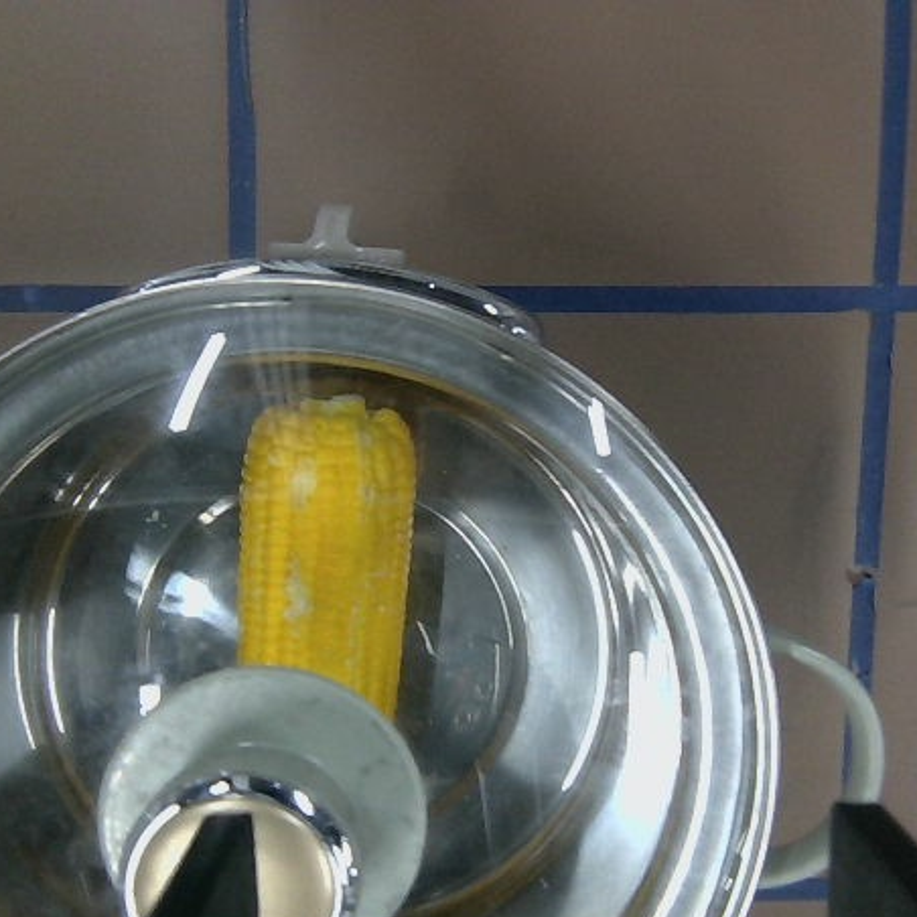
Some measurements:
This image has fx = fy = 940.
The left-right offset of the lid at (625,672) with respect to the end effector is 3.6 cm to the right.
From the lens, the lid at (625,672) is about 28.9 cm away.
